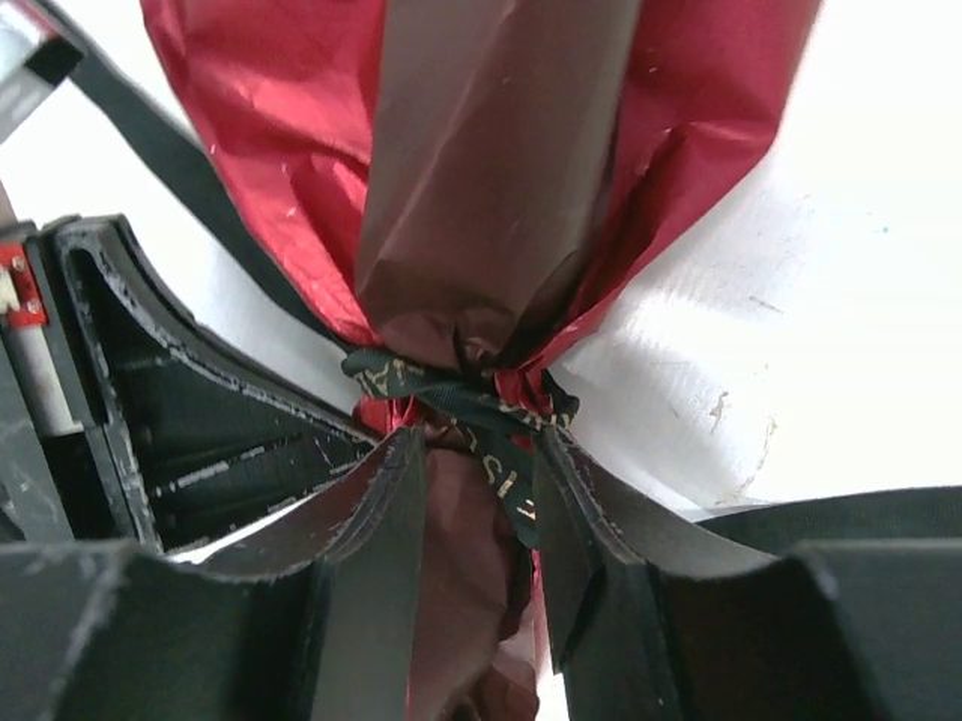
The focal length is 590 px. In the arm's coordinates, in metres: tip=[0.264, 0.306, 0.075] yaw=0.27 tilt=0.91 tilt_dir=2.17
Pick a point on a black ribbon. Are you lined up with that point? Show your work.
Black ribbon: pixel (483, 416)
Where the gripper would land if lowered vertically: (502, 419)
Error right in the picture: about -0.006 m
Error up in the picture: about 0.001 m
Picture right, in the arm's axes = (cos(yaw), sin(yaw)) = (cos(0.27), sin(0.27)) = (0.964, 0.267)
Picture up, in the arm's axes = (-sin(yaw), cos(yaw)) = (-0.267, 0.964)
Move = error right * picture right + error up * picture up = -0.006 * (0.964, 0.267) + 0.001 * (-0.267, 0.964) = (-0.006, -0.001) m
Goal = tip + move = (0.264, 0.306) + (-0.006, -0.001) = (0.258, 0.305) m
Distance to move = sqrt((-0.006)^2 + (-0.001)^2) = 0.006 m
Lined up (within 0.02 m)? 0.006 < 0.02, so yes
